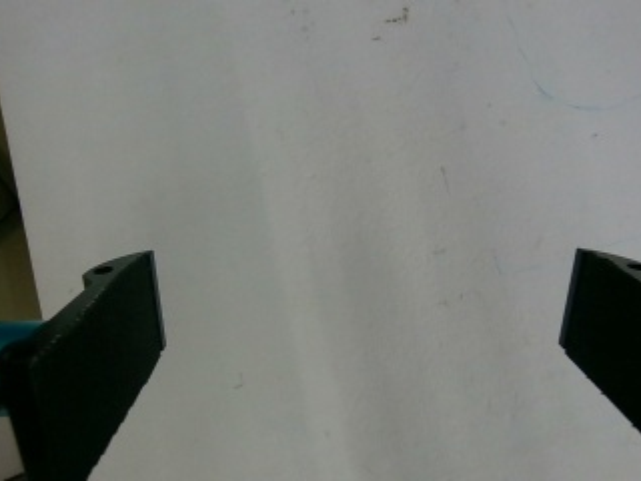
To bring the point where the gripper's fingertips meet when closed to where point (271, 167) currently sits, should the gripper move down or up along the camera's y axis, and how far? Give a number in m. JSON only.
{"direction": "up", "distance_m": 0.049}

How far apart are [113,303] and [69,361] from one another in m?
0.016

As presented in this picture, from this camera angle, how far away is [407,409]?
22.9 centimetres

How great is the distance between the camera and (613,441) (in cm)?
22.3

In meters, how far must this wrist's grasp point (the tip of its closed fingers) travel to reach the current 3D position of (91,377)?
0.063

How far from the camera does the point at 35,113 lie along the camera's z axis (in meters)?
0.252

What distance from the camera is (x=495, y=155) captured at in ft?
0.780

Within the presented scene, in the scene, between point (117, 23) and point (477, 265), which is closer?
point (477, 265)

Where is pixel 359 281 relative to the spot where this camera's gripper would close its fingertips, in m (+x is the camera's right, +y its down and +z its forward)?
(0.014, 0.014, 0.123)

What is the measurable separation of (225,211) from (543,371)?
0.190 metres

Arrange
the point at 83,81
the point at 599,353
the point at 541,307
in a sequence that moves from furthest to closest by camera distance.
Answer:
the point at 83,81
the point at 541,307
the point at 599,353

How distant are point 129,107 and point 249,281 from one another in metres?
0.124

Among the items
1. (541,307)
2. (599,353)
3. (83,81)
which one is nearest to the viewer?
(599,353)

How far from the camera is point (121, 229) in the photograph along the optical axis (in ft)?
0.797

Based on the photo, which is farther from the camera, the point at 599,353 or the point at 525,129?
the point at 525,129

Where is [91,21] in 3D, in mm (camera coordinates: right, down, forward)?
(-137, -131, 256)

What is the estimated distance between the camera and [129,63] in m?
0.252

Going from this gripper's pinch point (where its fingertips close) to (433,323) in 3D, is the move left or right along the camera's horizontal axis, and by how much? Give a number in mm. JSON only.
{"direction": "right", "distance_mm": 53}

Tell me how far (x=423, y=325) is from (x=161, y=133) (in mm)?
181

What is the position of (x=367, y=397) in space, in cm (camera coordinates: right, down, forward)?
(2.5, 8.3, 23.0)

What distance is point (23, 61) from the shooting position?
0.837 ft

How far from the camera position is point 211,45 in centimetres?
25.1

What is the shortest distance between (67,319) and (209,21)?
232 millimetres

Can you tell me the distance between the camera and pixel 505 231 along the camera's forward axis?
234 millimetres

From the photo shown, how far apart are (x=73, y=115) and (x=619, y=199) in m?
0.309

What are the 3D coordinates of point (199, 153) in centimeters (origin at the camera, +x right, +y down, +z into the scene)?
(-6.9, -4.9, 24.5)

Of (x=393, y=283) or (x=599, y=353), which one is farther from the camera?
(x=393, y=283)
